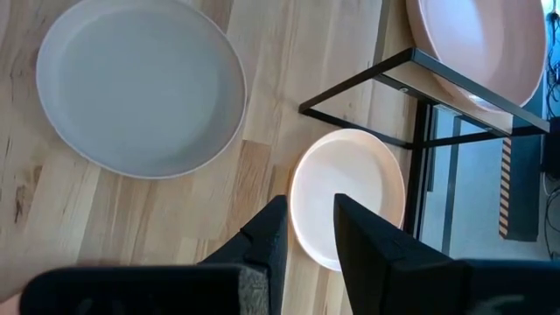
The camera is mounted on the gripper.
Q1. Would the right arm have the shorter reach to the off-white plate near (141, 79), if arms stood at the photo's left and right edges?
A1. no

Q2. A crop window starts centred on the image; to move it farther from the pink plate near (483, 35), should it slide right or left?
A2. left

